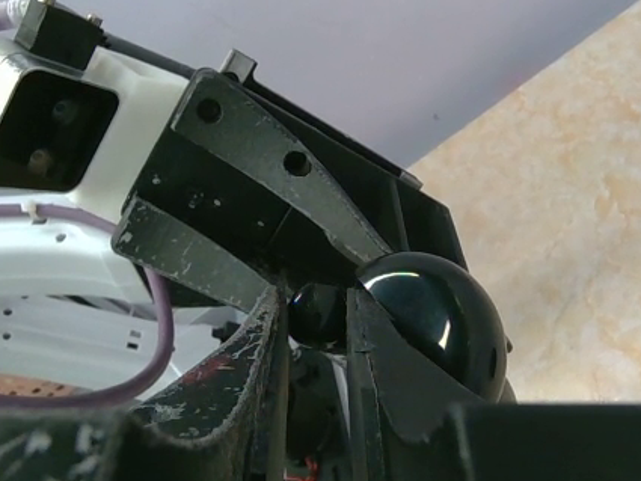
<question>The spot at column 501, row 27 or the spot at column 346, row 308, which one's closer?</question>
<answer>the spot at column 346, row 308</answer>
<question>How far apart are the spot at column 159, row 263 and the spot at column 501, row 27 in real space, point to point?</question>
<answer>60.1cm</answer>
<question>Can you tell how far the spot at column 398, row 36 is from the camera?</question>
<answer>66.1cm</answer>
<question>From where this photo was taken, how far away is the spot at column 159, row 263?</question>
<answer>19.7cm</answer>
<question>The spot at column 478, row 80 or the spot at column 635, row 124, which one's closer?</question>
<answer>the spot at column 635, row 124</answer>
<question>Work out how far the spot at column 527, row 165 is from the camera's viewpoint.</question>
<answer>59.4cm</answer>
